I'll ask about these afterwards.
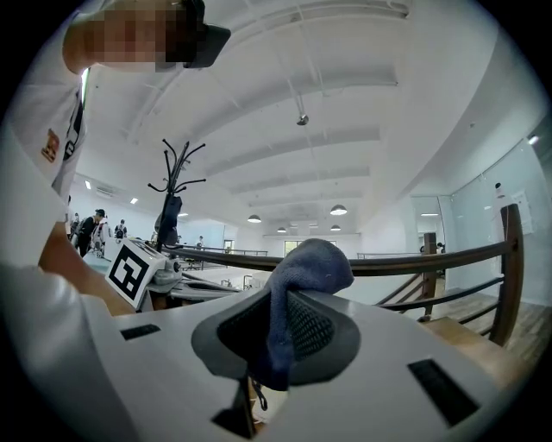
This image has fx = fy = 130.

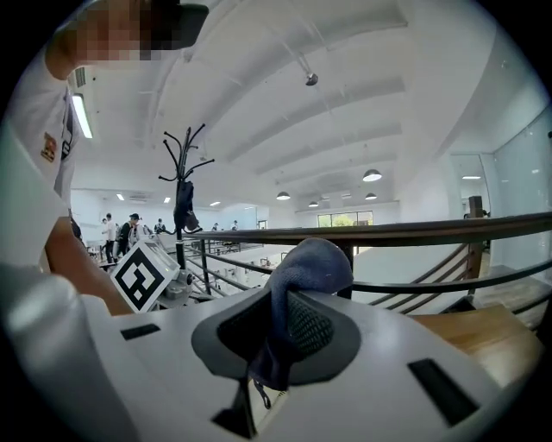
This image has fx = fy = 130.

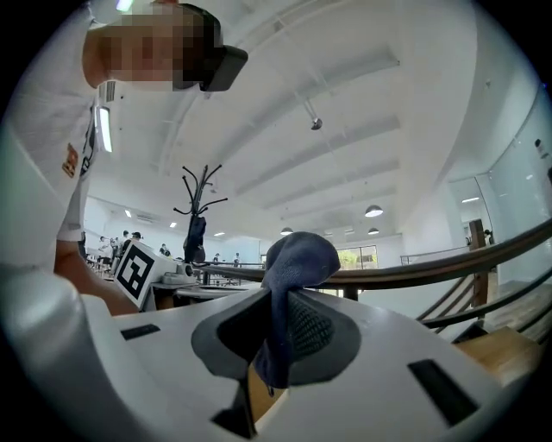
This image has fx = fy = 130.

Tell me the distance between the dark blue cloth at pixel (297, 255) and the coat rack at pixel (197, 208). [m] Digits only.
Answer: 0.90
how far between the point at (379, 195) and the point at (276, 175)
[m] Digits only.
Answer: 4.49
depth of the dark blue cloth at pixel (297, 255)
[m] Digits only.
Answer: 0.11
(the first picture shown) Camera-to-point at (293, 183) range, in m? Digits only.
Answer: 5.20
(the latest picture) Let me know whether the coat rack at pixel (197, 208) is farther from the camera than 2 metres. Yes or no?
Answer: No
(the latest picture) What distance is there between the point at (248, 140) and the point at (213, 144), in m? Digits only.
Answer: 1.05
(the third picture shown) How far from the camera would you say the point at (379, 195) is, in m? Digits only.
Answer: 4.76
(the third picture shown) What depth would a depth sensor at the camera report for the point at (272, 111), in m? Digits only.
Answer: 2.57
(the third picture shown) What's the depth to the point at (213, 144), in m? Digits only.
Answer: 3.24
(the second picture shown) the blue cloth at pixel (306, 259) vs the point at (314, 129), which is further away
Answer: point at (314, 129)
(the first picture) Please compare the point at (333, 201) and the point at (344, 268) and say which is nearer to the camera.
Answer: point at (344, 268)
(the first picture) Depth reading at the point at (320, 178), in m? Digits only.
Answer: 4.92
